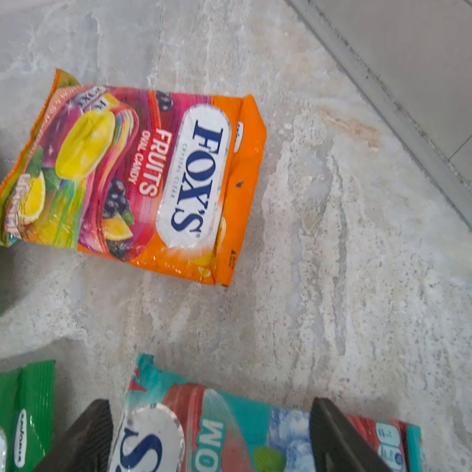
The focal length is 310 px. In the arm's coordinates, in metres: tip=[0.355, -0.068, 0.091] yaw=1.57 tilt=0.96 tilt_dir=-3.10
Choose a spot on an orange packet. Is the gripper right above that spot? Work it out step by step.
Orange packet: pixel (131, 183)
Where the gripper would land: (211, 417)
Gap right in the image ≈ -0.047 m
Gap up in the image ≈ 0.119 m
Image right, in the arm's axes = (cos(yaw), sin(yaw)) = (cos(1.57), sin(1.57)) = (0.001, 1.000)
Image up, in the arm's axes = (-sin(yaw), cos(yaw)) = (-1.000, 0.001)
Move = gap right × image right + gap up × image up = -0.047 × (0.001, 1.000) + 0.119 × (-1.000, 0.001) = (-0.119, -0.047) m
Goal = tip + move = (0.355, -0.068) + (-0.119, -0.047) = (0.236, -0.115) m
Length of the move = √((-0.119)² + (-0.047)²) = 0.128 m
Lined up (within 0.02 m)? 0.128 ≥ 0.02, so no
